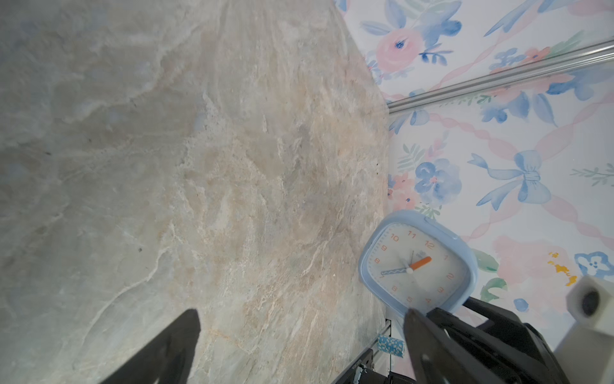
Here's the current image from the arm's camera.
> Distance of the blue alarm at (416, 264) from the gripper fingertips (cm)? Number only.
15.1
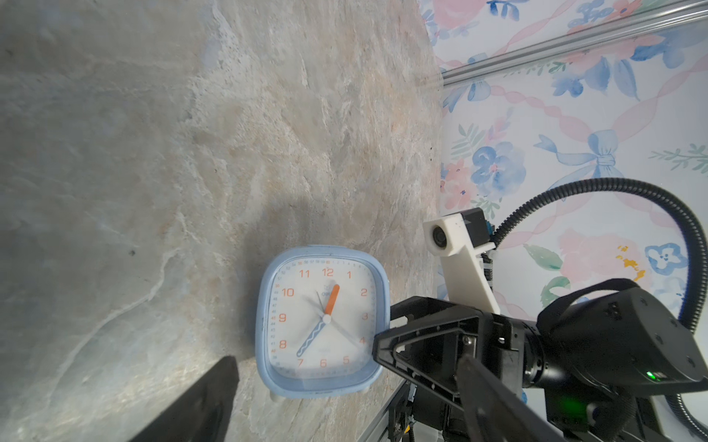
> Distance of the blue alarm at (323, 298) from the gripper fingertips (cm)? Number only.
7.7
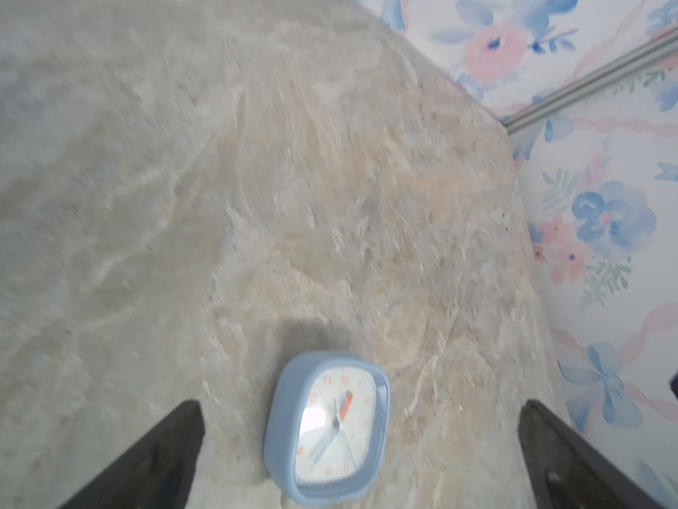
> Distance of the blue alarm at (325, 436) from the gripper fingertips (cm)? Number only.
17.5
